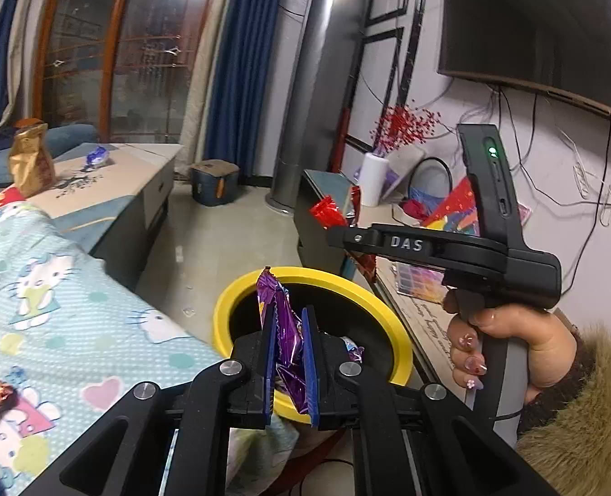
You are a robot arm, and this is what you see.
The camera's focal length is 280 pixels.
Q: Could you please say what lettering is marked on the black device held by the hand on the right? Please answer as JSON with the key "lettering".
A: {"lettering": "DAS"}
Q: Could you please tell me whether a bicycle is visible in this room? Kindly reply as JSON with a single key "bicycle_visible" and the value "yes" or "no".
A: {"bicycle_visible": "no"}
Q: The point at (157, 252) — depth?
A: About 120.7cm
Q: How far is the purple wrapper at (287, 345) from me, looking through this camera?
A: About 10.8cm
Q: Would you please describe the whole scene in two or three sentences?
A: This is an indoor room where black gripper jaws in the foreground hold a shiny purple wrapper over a dark bin with a yellow rim. On the right, a hand holds another black gripper device with a red wrapper at its end, beside a cluttered table. A bed with a patterned cover is on the left, with a table, curtains and glass-paned doors or windows behind it.
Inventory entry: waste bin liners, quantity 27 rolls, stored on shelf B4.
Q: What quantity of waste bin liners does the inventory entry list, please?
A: 27 rolls
